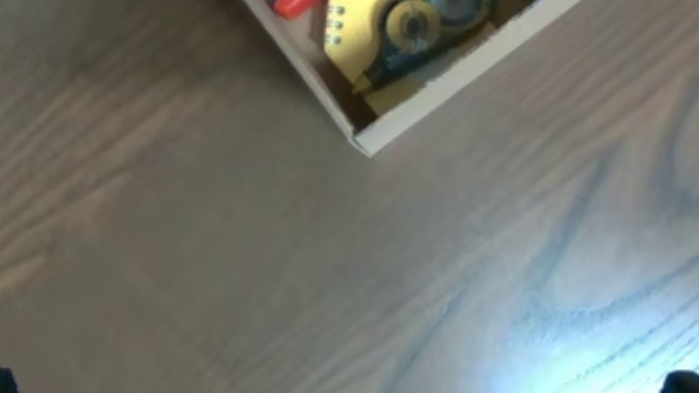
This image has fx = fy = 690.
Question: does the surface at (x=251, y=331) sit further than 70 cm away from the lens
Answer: No.

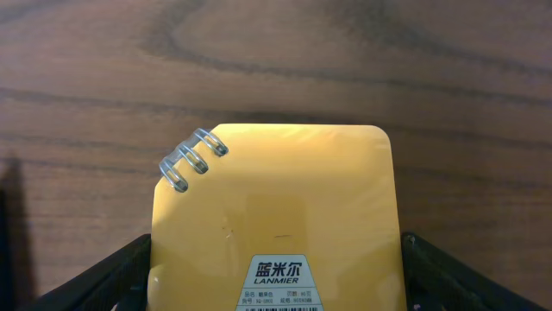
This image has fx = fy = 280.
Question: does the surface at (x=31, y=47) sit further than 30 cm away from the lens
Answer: No.

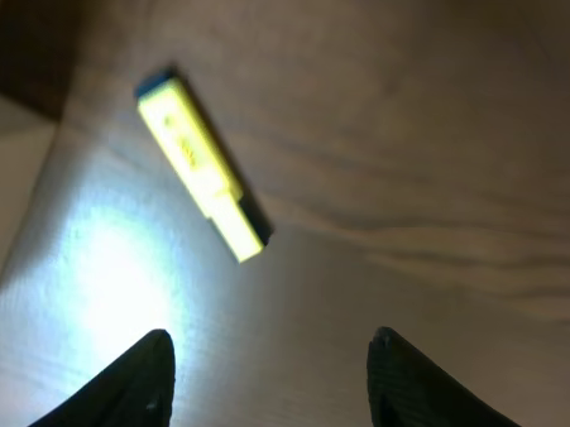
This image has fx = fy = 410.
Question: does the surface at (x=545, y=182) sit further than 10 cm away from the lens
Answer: Yes.

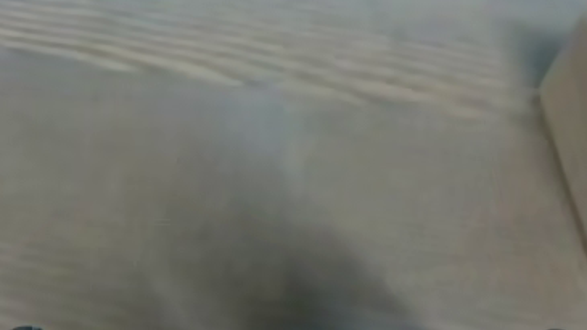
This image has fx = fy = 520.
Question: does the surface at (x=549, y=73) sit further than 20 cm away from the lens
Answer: Yes.

